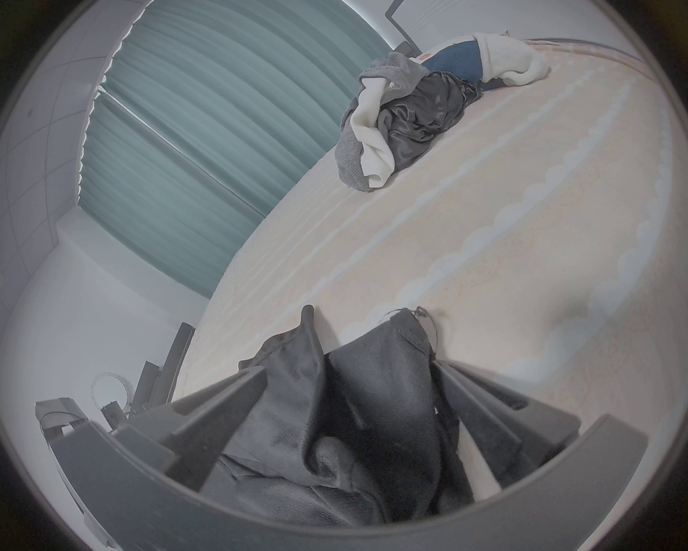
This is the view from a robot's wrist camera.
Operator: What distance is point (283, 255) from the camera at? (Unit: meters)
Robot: About 0.380 m
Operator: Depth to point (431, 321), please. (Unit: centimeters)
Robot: About 10.2 cm
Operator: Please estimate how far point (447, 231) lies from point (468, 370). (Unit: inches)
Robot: About 3.8 in
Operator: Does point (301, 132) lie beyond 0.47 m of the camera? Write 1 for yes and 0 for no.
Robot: 1
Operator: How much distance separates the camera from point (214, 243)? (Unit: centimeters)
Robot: About 171.2 cm
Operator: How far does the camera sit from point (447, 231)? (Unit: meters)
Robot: About 0.127 m
